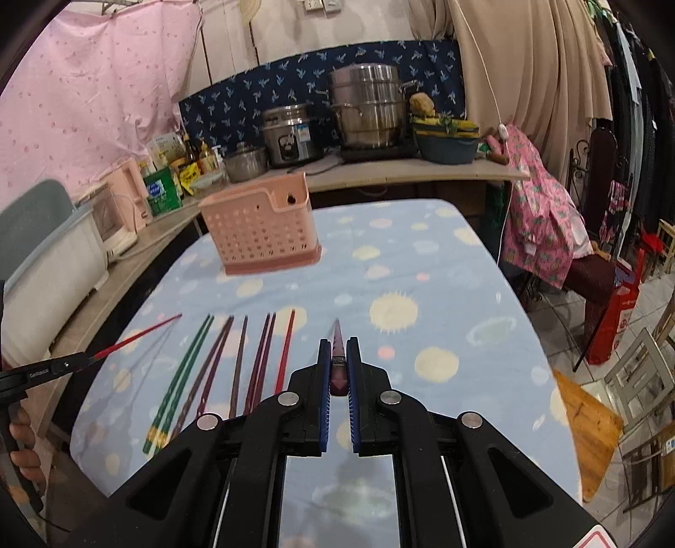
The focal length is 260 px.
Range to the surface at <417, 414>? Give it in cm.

roughly 6.6 cm

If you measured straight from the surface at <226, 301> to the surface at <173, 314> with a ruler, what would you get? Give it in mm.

roughly 114 mm

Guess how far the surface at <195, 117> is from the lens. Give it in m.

roughly 1.023 m

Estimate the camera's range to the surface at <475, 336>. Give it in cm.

roughly 26.5 cm

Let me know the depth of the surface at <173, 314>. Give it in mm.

roughly 397 mm

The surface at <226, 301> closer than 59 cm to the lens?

yes

